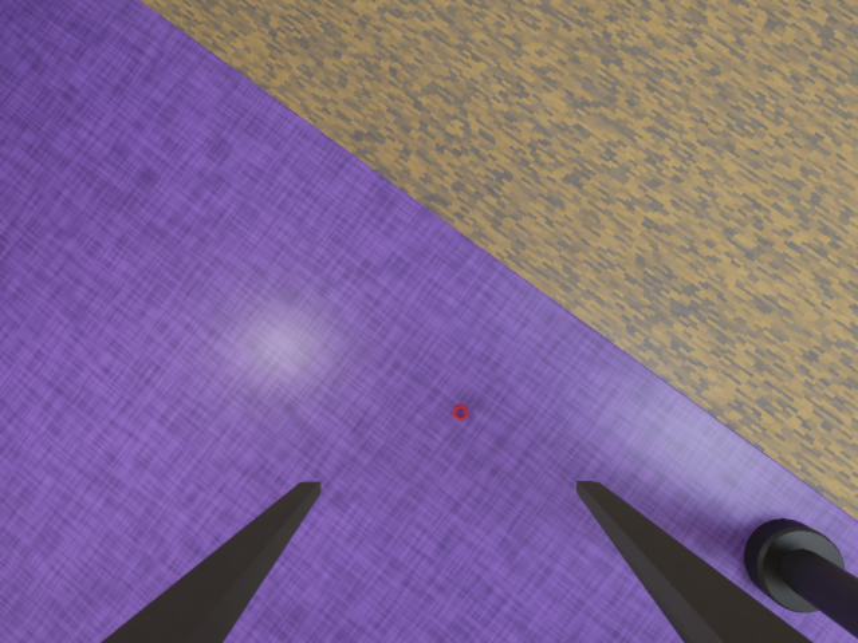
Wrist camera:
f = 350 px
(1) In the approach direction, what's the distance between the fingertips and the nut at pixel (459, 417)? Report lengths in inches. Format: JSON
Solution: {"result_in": 11.5}
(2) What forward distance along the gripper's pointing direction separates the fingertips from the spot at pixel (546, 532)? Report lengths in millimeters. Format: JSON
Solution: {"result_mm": 292}
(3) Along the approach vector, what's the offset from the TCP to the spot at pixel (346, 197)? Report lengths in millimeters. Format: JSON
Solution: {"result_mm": 313}
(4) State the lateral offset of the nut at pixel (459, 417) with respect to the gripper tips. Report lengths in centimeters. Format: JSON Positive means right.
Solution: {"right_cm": 1.7}
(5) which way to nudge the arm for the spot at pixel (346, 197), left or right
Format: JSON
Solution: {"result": "left"}
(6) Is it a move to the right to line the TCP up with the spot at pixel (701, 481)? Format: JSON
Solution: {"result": true}
